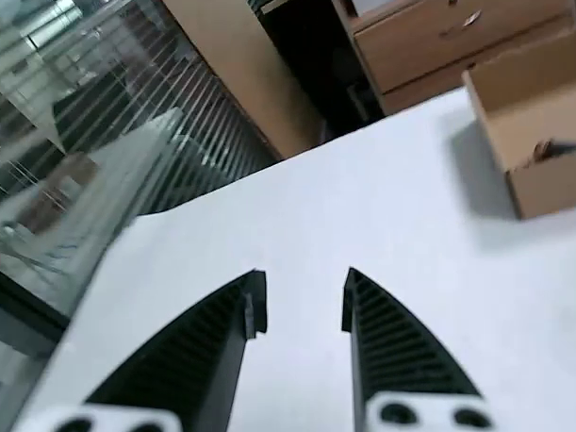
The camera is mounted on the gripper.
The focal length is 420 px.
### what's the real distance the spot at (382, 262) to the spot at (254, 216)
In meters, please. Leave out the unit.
0.175

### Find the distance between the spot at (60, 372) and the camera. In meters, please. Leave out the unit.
0.454

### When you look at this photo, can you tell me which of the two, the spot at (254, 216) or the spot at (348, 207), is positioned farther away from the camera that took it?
spot at (254, 216)

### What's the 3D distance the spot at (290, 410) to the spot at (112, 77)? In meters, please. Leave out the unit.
0.842

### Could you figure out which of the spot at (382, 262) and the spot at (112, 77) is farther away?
spot at (112, 77)

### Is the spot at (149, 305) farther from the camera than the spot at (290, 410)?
yep

